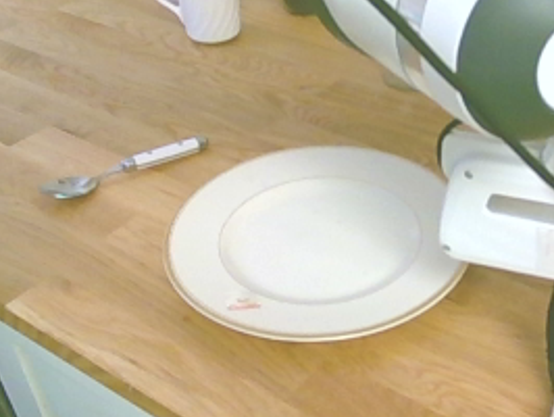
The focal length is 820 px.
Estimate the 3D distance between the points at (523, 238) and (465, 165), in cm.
5.5
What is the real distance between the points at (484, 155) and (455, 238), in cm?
6.0
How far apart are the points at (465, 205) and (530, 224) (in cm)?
3.8
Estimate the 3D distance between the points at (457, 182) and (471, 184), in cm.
0.9
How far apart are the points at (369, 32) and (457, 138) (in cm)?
12.0
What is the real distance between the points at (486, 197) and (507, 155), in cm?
3.1
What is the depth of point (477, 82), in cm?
31.2
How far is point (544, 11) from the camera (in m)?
0.295
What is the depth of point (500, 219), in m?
0.470
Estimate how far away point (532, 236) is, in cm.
46.9
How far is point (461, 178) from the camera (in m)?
0.464
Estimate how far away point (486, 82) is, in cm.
31.1
